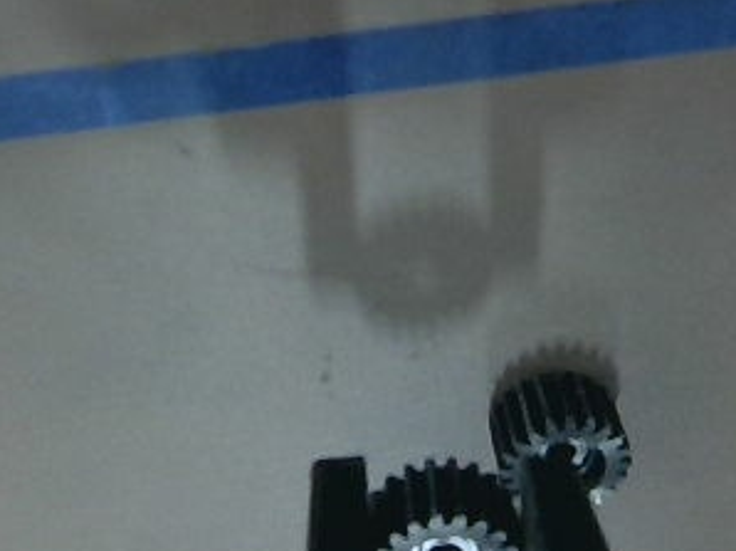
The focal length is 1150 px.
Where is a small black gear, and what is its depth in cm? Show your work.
Position in the image: (450, 532)
Endpoints: (379, 543), (517, 543)
Size in pixels = 517 - 379 = 138 px
True size ≈ 1.6 cm
Depth = focal length × true size / size in pixels = 1150 × 1.6 / 138 = 13.3 cm
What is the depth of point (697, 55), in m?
0.16
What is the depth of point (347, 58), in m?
0.16
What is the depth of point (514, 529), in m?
0.14
